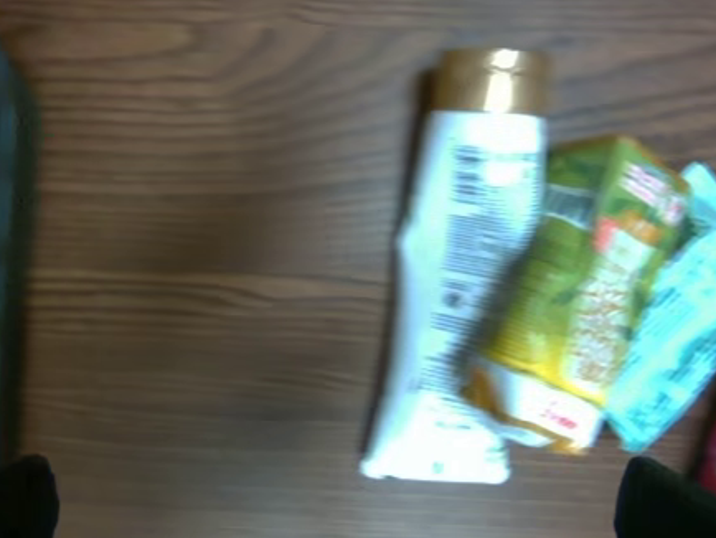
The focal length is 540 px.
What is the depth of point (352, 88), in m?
0.27
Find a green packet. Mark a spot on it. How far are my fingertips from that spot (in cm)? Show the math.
Where the fingertips would meet: at (321, 487), depth ≈ 9.5 cm
Green packet: at (546, 363), depth ≈ 21.4 cm
Forward = object depth - fingertip depth = 21.4 - 9.5 = 11.9 cm
Right of the fingertips ≈ 8.9 cm
Down from the fingertips ≈ -0.7 cm
Total distance = sqrt(forward^2 + right^2 + down^2) = sqrt(11.9^2 + 8.9^2 + (-0.7)^2) = 14.9 cm
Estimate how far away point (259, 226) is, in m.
0.28
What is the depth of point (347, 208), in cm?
27.4
